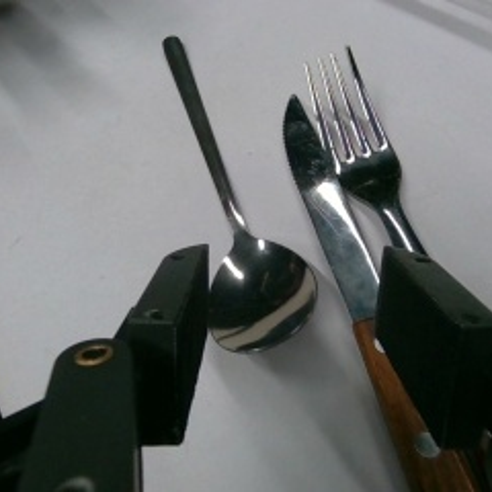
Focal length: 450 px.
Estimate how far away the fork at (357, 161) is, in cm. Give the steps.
True size ≈ 2.3 cm
Edge pixels: (336, 171), (391, 147)
Size in pixels = √((391 − 336)² + (171 − 147)²) = 60 px
Depth = focal length × true size / size in pixels = 450 × 2.3 / 60 = 17.2 cm
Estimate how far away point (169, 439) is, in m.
0.069
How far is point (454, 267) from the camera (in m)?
0.140
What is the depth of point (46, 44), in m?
0.271
